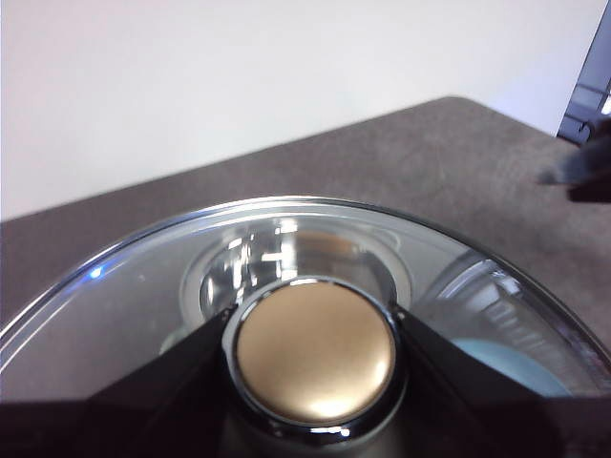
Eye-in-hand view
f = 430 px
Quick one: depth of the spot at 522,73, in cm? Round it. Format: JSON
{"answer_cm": 131}
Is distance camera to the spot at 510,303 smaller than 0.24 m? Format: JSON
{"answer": true}
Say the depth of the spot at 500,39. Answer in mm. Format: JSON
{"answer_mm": 1170}
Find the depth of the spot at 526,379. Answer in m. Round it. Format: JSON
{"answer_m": 0.15}
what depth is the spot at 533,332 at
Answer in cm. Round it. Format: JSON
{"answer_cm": 16}
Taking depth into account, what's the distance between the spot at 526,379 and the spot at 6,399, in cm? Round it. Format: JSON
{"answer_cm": 18}
